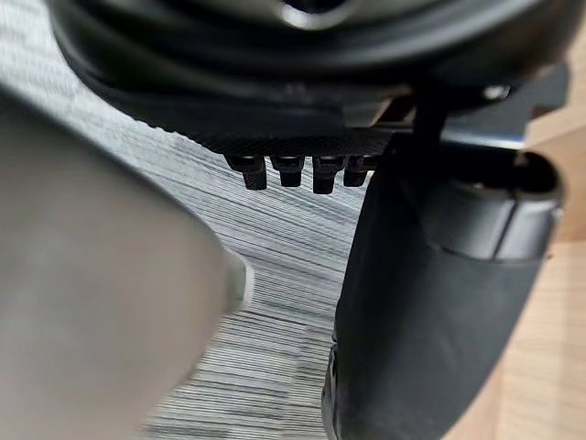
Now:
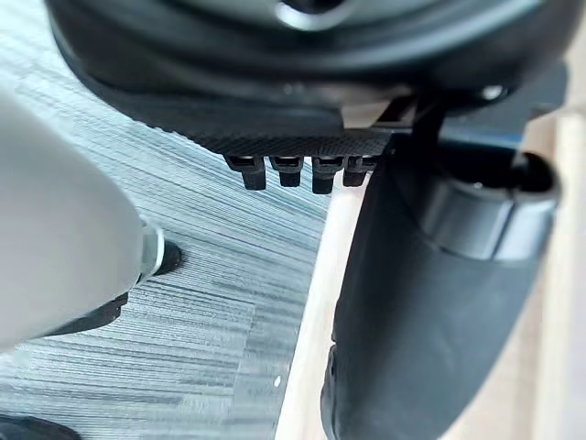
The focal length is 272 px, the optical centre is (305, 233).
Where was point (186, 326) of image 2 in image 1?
[234, 350]
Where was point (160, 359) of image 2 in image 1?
[207, 387]
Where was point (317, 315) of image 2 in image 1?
hidden
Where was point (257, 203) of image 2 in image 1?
[306, 214]
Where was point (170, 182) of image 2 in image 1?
[218, 194]
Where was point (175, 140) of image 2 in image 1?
hidden
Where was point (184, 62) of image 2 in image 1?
on the gripper
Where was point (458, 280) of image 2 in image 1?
on the gripper
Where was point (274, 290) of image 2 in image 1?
[325, 309]
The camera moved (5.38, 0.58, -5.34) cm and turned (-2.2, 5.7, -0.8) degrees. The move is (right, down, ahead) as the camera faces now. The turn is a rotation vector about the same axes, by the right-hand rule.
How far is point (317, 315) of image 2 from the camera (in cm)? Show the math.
Same point in image 1: hidden, so can't triangulate
Estimated depth ≈ 61.8 cm
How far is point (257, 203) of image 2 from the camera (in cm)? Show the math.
Same point in image 1: (306, 214)
Lens distortion: small
Corrected for the turn = (306, 214) rotated by (2.2, -5.7, 0.8) degrees = (279, 203)
Disparity in x = 279 − 257 = 22 px
Pixels from centre = 279 − 305 = -26 px
Depth = (focal length × move right − pixels from centre × move ahead) / disparity = (272 × 5.38 − (-26) × (-5.34)) / 22 = (1463.36 − 138.84) / 22 = 1324.52 / 22 = 60.2 cm
